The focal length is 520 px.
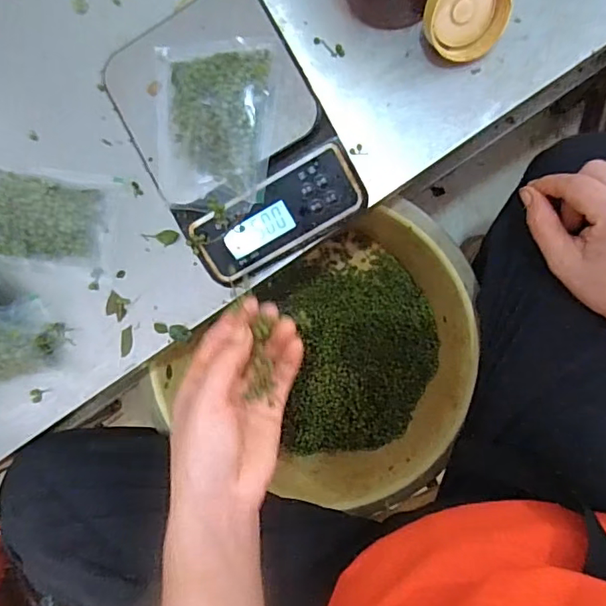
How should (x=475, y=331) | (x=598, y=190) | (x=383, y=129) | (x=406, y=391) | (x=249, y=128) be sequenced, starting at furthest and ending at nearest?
(x=406, y=391)
(x=475, y=331)
(x=383, y=129)
(x=249, y=128)
(x=598, y=190)

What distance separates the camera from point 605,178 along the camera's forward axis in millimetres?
346

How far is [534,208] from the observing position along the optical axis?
38.2 centimetres

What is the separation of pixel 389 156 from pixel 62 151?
31.0 cm

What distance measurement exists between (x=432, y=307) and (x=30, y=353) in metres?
0.437

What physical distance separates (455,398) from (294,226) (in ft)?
0.896

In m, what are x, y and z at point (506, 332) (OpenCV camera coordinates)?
(0.178, 0.026, 0.456)

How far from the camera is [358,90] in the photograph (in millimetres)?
462

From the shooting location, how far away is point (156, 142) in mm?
424

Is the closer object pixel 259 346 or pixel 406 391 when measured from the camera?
pixel 259 346

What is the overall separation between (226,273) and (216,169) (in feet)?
0.301

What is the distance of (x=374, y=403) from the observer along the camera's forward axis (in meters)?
0.643

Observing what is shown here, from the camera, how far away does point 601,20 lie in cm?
42.2

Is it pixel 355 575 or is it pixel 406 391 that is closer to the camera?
pixel 355 575

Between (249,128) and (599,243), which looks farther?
(249,128)

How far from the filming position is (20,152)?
0.513 metres

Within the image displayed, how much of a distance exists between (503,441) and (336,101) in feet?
1.091

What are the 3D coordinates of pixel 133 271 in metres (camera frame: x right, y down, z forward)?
(-0.157, -0.029, 0.490)

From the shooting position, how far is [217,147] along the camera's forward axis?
0.403 m

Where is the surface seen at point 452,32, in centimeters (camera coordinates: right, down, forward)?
(12.1, -22.0, 42.2)

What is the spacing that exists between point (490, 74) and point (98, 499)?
0.495m

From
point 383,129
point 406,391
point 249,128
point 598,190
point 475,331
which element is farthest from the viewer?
point 406,391

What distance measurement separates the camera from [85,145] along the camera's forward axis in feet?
1.648
